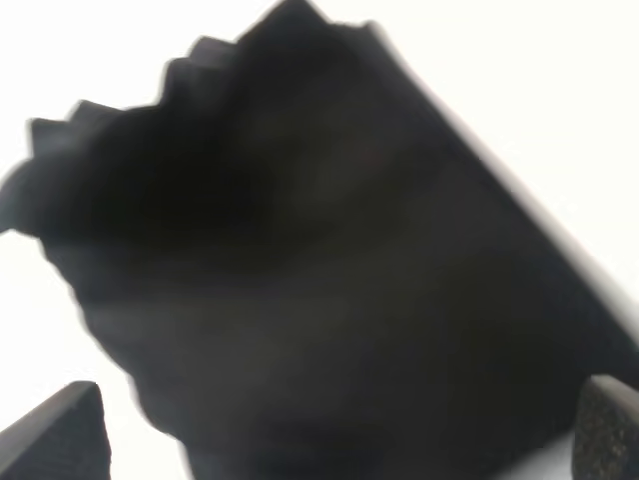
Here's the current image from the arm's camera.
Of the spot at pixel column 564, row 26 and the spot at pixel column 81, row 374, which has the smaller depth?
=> the spot at pixel column 564, row 26
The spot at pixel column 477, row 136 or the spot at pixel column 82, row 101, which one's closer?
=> the spot at pixel column 477, row 136
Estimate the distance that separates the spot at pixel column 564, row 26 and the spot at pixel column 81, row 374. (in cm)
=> 25.1cm
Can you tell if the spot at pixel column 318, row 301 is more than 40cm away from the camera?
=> no
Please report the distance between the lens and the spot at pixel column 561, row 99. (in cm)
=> 23.2cm
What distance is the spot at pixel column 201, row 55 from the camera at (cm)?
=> 28.7cm
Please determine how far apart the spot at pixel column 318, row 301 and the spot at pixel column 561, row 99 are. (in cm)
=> 12.2cm
